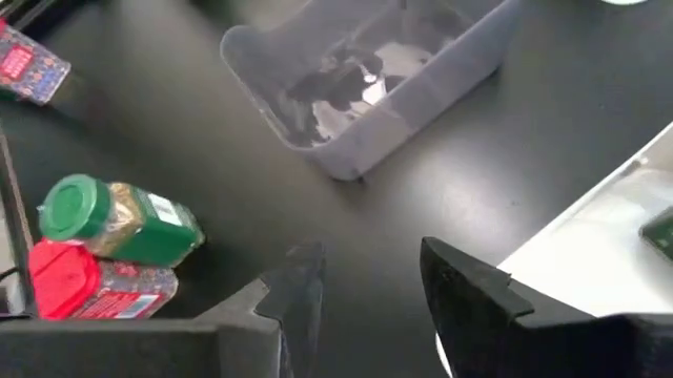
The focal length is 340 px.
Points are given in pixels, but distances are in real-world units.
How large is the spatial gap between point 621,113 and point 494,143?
3.51 inches

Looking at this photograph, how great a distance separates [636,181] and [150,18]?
0.546 metres

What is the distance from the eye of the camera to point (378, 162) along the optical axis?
28.8 cm

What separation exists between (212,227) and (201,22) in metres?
0.262

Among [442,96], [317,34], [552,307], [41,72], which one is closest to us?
[552,307]

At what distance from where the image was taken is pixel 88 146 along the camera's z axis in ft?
1.330

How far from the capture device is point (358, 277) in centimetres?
27.0

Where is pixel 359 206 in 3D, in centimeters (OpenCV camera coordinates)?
(1.5, 1.1, 28.6)

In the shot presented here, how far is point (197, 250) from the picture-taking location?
32.0 cm

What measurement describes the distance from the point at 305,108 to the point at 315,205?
96 mm

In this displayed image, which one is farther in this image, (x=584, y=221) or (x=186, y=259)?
(x=186, y=259)

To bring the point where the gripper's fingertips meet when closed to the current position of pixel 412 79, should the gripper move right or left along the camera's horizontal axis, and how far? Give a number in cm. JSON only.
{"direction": "right", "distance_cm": 3.4}

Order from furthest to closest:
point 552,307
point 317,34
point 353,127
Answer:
1. point 317,34
2. point 353,127
3. point 552,307

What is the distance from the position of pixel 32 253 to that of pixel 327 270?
0.207m

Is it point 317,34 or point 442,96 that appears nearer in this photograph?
point 442,96

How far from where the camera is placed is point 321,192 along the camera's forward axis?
0.984ft

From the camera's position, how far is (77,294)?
21.2 centimetres

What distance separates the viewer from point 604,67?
26.1 centimetres

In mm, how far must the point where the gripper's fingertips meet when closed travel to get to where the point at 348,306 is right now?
171

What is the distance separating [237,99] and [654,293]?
37.5cm

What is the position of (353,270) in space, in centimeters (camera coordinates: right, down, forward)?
(1.0, 6.1, 27.3)

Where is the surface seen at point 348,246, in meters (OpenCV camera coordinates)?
(0.006, 0.043, 0.279)

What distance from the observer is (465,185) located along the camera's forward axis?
26.5cm

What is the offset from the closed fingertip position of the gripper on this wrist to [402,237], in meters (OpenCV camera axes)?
(0.038, 0.016, 0.159)

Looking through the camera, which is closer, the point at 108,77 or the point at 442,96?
the point at 442,96

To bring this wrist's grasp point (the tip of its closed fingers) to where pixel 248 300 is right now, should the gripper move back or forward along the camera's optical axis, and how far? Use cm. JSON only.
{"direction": "back", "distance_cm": 4.5}

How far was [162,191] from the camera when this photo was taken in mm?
353
